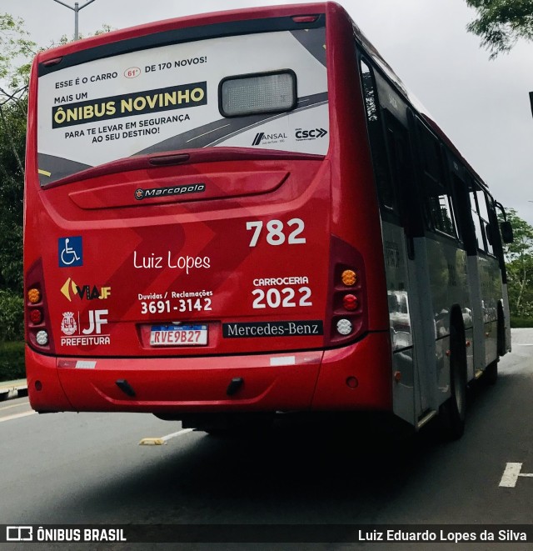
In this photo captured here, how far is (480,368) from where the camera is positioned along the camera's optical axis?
1058cm

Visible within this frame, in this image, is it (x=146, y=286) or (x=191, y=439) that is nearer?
(x=146, y=286)

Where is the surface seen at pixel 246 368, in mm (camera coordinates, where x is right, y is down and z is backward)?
(-132, 598, -5691)

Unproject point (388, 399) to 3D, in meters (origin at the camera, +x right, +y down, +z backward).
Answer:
(0.79, 0.80, -5.70)

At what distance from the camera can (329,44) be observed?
5840mm

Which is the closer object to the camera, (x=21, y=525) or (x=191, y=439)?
(x=21, y=525)

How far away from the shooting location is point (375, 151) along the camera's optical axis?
6.13 m

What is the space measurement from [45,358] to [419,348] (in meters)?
2.80

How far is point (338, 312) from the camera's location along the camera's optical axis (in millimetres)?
5641

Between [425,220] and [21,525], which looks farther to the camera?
[425,220]

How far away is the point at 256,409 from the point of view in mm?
5719

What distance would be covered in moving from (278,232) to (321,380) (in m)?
1.00

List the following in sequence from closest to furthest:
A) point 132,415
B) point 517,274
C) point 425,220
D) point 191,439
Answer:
point 425,220
point 191,439
point 132,415
point 517,274

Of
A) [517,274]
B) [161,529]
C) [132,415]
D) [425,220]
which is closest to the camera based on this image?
[161,529]

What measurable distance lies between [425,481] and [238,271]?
234cm

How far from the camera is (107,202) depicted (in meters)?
6.19

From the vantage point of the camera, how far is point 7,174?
31297mm

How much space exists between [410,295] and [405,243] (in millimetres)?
402

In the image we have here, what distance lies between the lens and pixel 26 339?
6.60m

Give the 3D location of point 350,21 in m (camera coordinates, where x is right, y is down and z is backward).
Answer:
(0.57, -1.74, -6.03)

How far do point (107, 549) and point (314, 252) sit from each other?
2.22 m

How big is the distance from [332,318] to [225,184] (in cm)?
116

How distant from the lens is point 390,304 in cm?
586
